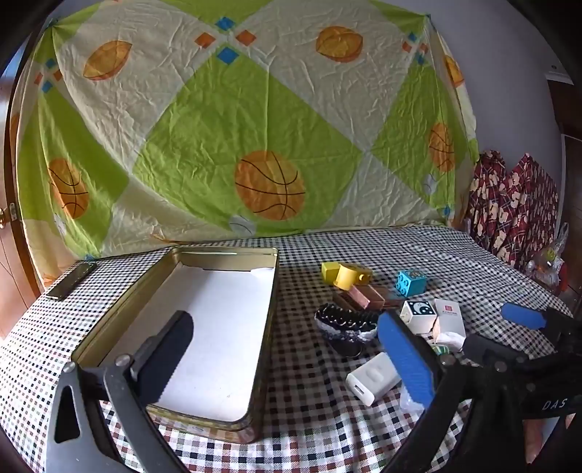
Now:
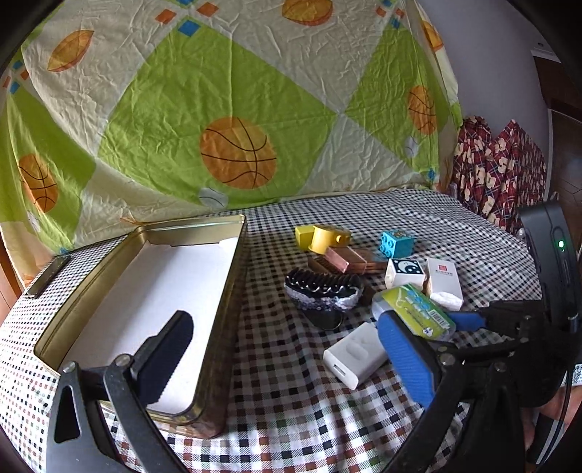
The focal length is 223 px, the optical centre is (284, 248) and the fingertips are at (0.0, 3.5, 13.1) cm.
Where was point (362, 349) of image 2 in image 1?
[378, 374]
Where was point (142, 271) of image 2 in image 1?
[176, 292]
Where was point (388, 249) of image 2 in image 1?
[403, 287]
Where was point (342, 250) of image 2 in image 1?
[364, 288]
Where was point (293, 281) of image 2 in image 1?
[323, 315]
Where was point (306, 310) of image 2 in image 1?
[332, 340]
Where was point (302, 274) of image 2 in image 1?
[331, 310]
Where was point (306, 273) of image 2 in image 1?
[334, 309]
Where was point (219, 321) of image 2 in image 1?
[264, 346]
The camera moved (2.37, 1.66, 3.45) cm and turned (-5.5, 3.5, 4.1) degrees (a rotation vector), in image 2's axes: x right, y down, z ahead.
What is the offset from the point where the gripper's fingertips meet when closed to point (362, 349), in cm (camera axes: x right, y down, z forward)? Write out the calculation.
Same point in image 1: (378, 374)
Lens distortion: too large to triangulate
Depth ≈ 14.8 cm
Right of the camera ≈ 5.8 cm
Down from the camera ≈ 7.6 cm
From the fingertips = (right, down, depth) − fingertips = (5.8, 7.6, 14.8) − (0.0, 3.5, 13.1) = (5.8, 4.1, 1.7) cm
Between the fingers? no
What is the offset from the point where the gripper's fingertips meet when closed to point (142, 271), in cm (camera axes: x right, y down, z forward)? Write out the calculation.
Same point in image 1: (176, 292)
Lens distortion: too large to triangulate
Depth ≈ 27.6 cm
Right of the camera ≈ -20.7 cm
Down from the camera ≈ 3.3 cm
From the fingertips = (right, down, depth) − fingertips = (-20.7, 3.3, 27.6) − (0.0, 3.5, 13.1) = (-20.7, -0.2, 14.5) cm
Between the fingers? no
